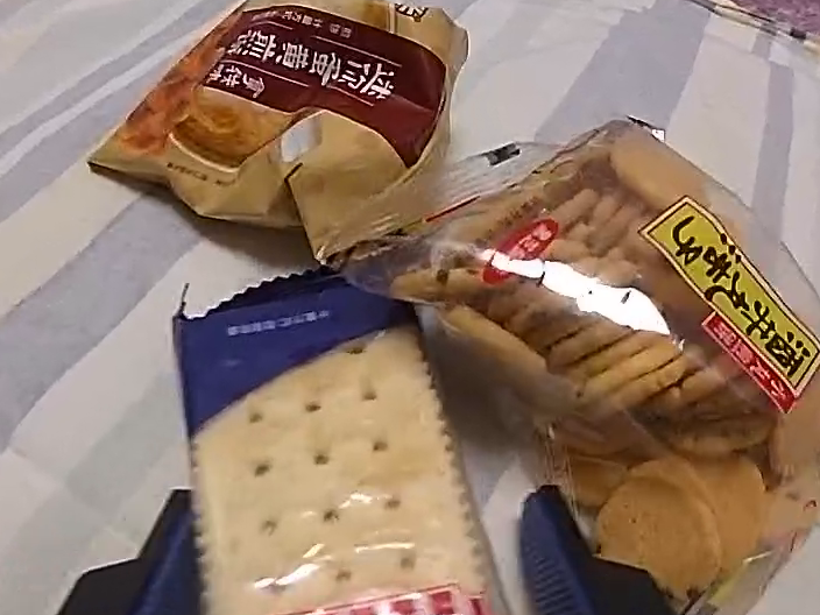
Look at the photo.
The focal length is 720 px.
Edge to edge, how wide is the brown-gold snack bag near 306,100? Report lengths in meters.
0.069 m
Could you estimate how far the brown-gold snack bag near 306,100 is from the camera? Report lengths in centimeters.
16.4 cm
